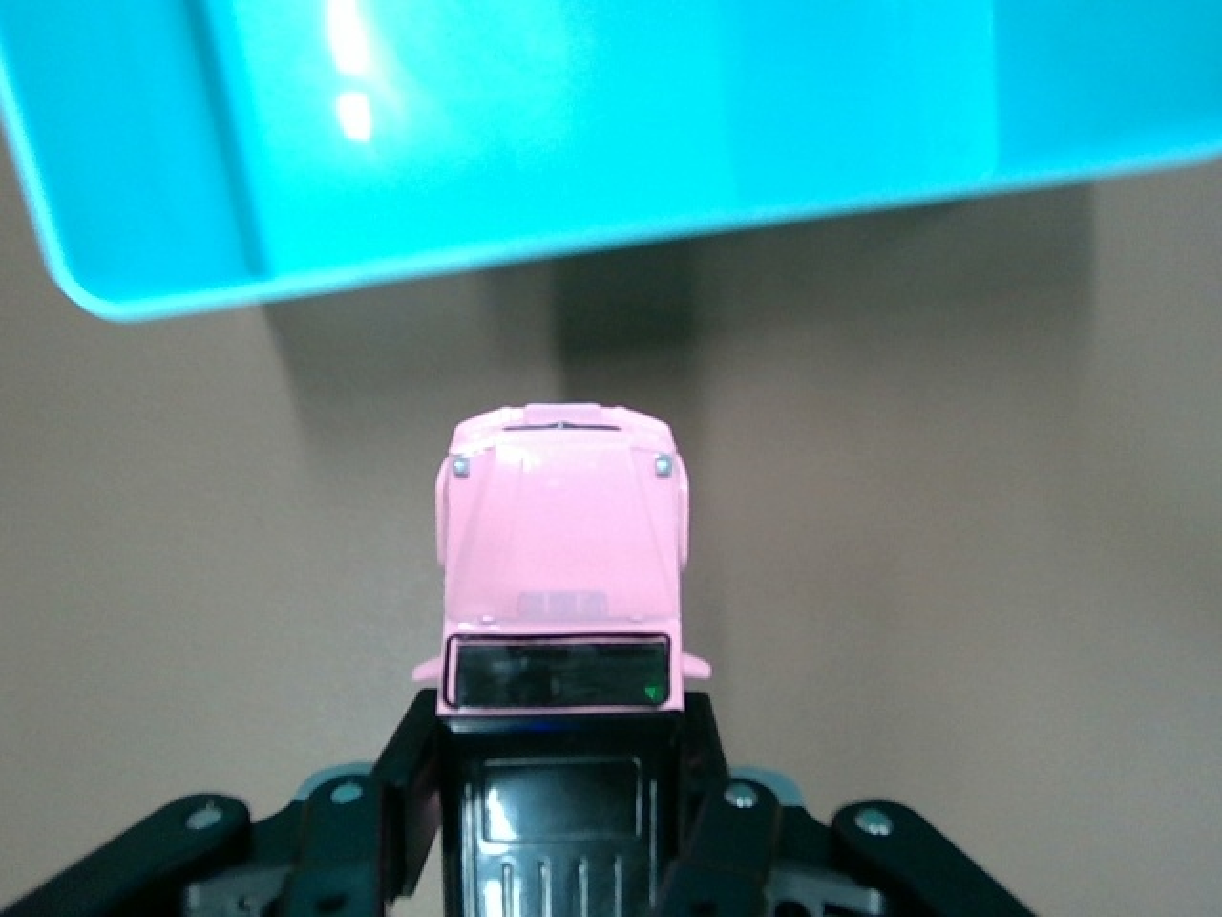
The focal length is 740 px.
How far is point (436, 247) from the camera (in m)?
0.280
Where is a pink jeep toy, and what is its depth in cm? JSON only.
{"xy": [562, 497], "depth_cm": 15.0}
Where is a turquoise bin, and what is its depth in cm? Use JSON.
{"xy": [218, 151], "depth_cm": 26.0}
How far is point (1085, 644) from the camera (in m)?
0.334
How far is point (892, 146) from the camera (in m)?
0.289
